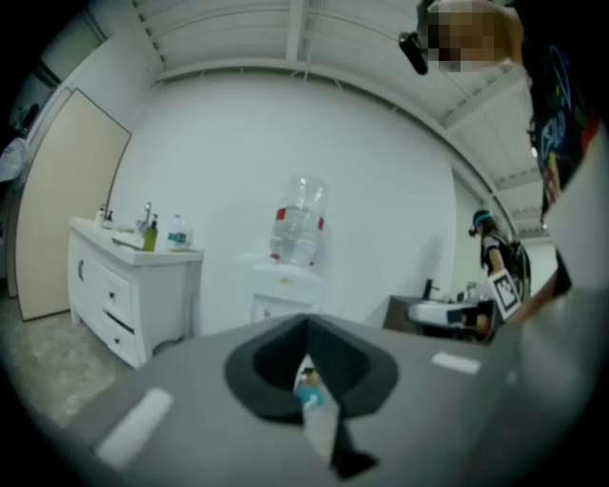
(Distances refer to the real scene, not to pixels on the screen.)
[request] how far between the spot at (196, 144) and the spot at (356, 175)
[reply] 124.0 cm
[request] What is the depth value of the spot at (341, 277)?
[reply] 93.3 cm
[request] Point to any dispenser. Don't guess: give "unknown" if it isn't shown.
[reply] (284, 284)
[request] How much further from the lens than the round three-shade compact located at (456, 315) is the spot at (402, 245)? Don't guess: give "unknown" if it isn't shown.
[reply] unknown
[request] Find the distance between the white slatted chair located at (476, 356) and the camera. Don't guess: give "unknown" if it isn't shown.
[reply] unknown
